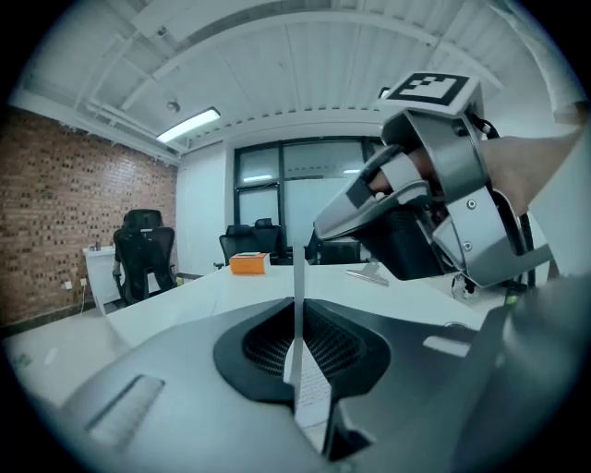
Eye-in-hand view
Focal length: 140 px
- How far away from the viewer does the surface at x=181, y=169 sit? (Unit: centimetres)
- Somewhere near 231.6 cm.
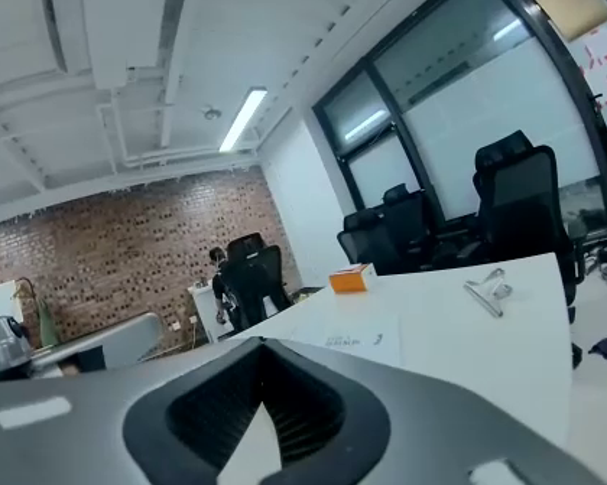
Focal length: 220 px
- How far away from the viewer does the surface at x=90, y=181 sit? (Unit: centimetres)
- Somewhere near 197.0 cm.
